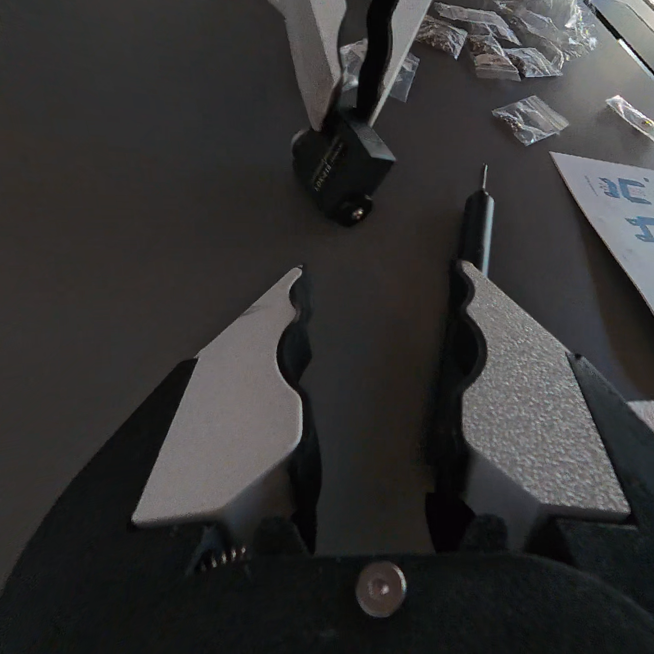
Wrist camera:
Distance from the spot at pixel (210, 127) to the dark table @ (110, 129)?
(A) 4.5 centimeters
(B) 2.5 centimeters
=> (A) 4.5 centimeters
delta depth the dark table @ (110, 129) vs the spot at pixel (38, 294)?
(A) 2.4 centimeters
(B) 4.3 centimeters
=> (B) 4.3 centimeters
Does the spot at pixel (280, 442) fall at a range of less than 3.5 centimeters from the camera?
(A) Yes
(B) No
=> (B) No
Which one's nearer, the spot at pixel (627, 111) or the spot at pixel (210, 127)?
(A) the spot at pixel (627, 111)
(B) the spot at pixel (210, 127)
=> (B) the spot at pixel (210, 127)
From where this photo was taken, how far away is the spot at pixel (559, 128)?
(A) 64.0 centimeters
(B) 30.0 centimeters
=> (B) 30.0 centimeters
